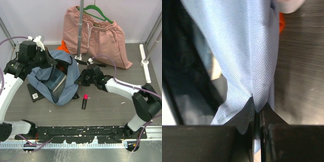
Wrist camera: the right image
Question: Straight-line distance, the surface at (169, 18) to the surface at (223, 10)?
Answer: about 22.1 cm

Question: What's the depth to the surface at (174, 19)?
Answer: about 32.2 cm

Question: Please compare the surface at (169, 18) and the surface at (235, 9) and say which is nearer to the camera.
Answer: the surface at (235, 9)

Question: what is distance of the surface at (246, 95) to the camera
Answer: about 15.1 cm

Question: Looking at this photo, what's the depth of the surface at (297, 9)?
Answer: about 17.8 cm

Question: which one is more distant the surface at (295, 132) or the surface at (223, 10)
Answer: the surface at (223, 10)

